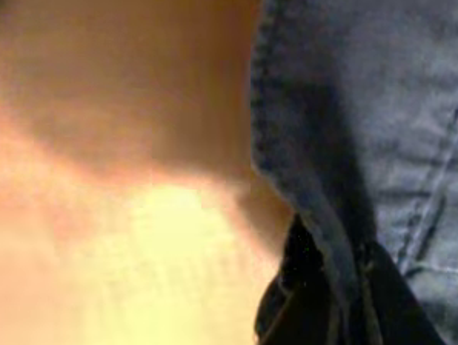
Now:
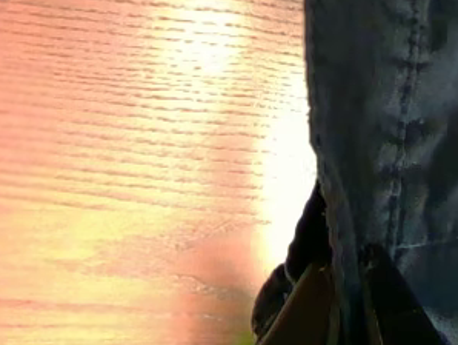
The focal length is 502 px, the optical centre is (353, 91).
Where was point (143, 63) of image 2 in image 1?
out of view
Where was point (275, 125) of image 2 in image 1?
out of view
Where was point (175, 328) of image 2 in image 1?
out of view
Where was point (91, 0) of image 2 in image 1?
out of view
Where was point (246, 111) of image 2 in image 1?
out of view
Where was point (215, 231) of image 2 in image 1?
out of view
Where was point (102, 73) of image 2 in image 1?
out of view
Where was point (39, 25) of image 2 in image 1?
out of view
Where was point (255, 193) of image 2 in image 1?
out of view
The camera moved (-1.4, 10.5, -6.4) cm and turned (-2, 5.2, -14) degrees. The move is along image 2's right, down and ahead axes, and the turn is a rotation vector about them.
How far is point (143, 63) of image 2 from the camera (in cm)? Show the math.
In image 1: out of view, so can't triangulate
Depth by eye ≈ 20.5 cm
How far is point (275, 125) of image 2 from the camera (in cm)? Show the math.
In image 1: out of view, so can't triangulate
Depth by eye ≈ 22.7 cm
